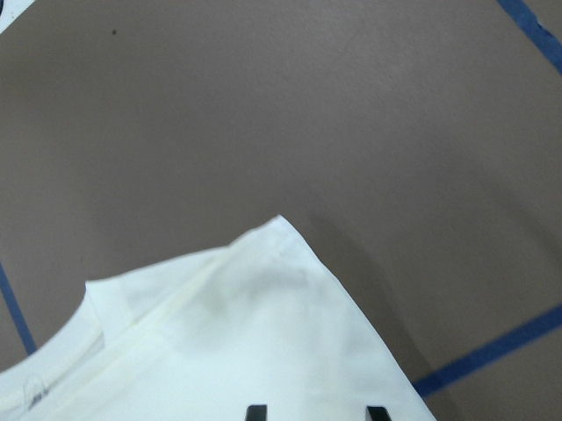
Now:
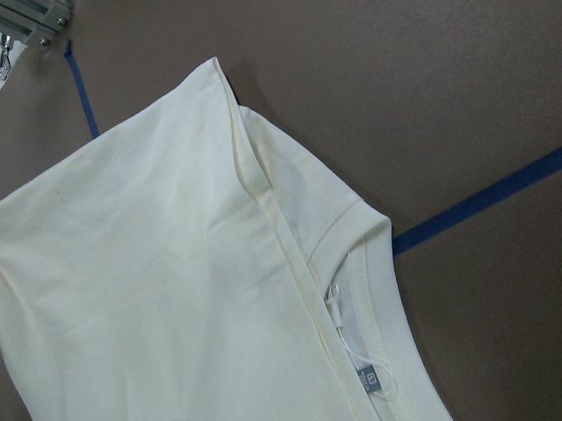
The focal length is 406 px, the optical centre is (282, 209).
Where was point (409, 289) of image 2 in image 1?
out of view
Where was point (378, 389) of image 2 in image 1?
out of view
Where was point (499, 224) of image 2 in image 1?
[478, 396]
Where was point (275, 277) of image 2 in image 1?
out of view
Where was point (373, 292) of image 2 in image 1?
out of view
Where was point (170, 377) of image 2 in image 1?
out of view
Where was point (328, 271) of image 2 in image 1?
out of view
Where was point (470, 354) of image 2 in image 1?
out of view
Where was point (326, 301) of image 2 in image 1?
out of view
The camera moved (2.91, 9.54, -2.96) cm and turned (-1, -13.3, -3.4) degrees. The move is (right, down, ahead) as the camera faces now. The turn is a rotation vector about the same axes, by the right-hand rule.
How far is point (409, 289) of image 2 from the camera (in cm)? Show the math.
In image 1: out of view, so can't triangulate
Estimated depth ≈ 23.9 cm
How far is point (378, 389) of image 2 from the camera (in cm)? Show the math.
In image 1: out of view, so can't triangulate
Estimated depth ≈ 23.8 cm
